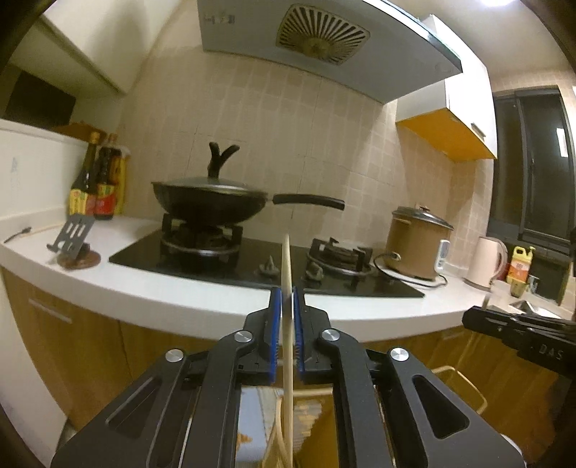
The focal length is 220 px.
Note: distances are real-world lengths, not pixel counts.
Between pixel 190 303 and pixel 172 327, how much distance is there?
4.7 cm

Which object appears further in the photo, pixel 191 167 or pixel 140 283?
pixel 191 167

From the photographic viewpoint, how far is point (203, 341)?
0.282m

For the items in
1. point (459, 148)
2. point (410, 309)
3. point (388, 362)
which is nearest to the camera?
point (388, 362)

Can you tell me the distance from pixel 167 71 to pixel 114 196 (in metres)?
0.561

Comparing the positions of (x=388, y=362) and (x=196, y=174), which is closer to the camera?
(x=388, y=362)

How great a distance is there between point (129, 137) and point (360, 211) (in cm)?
104.4

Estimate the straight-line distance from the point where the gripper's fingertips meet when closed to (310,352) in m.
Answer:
0.059

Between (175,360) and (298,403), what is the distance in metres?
0.111

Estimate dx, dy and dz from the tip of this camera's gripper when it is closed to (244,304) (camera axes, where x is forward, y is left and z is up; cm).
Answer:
(17.8, 6.3, -6.1)

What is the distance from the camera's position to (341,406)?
49 mm

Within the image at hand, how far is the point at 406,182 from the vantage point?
3.233 feet

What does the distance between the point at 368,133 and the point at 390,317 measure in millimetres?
843

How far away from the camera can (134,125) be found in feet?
2.113

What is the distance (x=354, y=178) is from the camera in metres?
0.913

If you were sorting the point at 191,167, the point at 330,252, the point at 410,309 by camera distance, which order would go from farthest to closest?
the point at 191,167 > the point at 330,252 > the point at 410,309

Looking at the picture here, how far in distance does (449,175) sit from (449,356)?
1056 mm

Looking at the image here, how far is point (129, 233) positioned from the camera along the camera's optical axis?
1.641ft

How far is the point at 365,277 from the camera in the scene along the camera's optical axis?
0.567 m

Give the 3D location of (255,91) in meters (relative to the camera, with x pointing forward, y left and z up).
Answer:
(0.741, 0.127, 0.588)

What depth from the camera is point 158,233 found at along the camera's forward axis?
53.9cm

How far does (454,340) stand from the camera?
0.482 meters

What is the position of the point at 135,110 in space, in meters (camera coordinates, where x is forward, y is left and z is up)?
(0.630, 0.616, 0.519)

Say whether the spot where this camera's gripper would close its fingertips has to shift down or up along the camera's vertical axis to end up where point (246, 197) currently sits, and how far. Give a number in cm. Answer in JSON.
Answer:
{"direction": "up", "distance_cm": 12.1}

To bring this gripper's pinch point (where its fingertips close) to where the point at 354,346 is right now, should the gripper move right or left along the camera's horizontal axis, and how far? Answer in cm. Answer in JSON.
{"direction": "right", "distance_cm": 2.4}

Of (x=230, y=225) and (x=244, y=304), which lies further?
(x=230, y=225)

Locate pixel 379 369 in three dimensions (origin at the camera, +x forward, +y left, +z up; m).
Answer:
(0.064, -0.033, -0.047)
